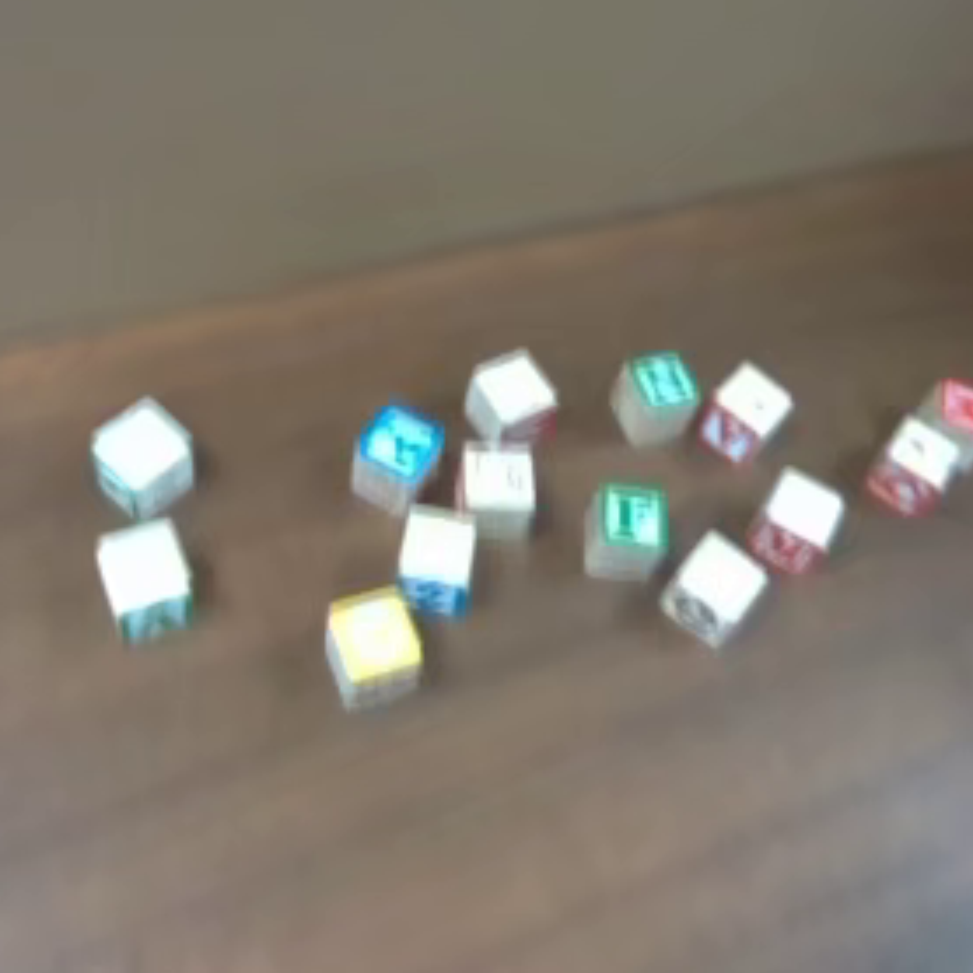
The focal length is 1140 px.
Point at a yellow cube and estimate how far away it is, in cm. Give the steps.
Position in the image: (372, 628)
Endpoints: (358, 595), (387, 699)
Apparent size = sqrt((387 - 358)^2 + (699 - 595)^2) = 108 px
True size: about 4.3 cm
Depth = focal length * true size / apparent size = 1140 * 4.3 / 108 = 45.4 cm
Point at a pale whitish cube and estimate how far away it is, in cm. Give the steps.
Position in the image: (715, 586)
Endpoints: (689, 627), (739, 551)
Apparent size = sqrt((739 - 689)^2 + (627 - 551)^2) = 91 px
True size: about 3.9 cm
Depth = focal length * true size / apparent size = 1140 * 3.9 / 91 = 48.9 cm
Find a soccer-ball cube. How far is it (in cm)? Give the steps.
Position in the image: (145, 463)
Endpoints: (116, 416), (170, 502)
Apparent size = sqrt((170 - 116)^2 + (502 - 416)^2) = 102 px
True size: about 4.3 cm
Depth = focal length * true size / apparent size = 1140 * 4.3 / 102 = 48.1 cm
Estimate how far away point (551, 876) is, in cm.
43.5
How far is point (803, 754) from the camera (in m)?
0.48
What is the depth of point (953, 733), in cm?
49.3
